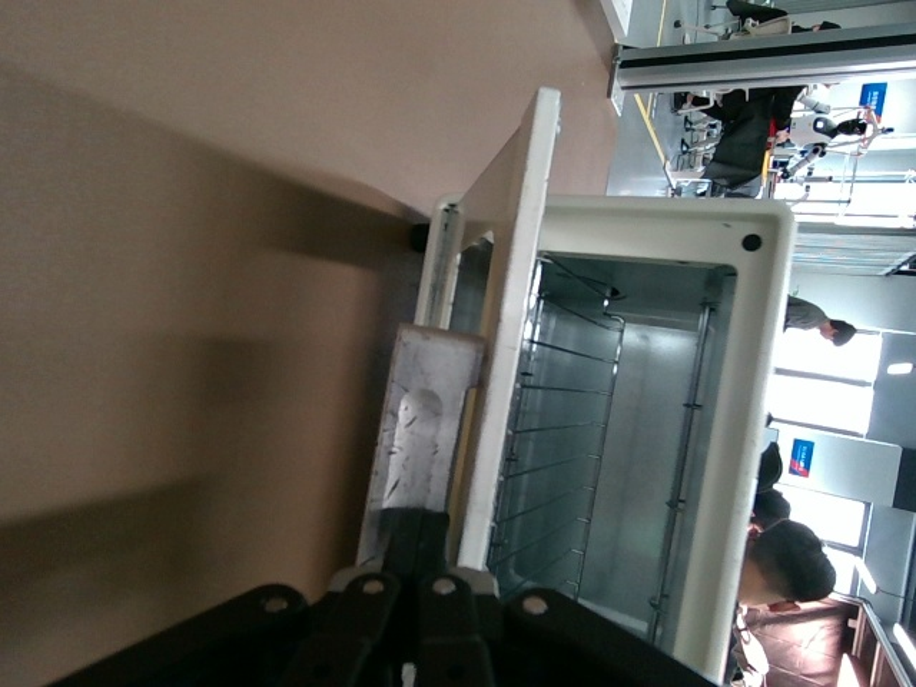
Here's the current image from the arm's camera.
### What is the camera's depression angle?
around 29°

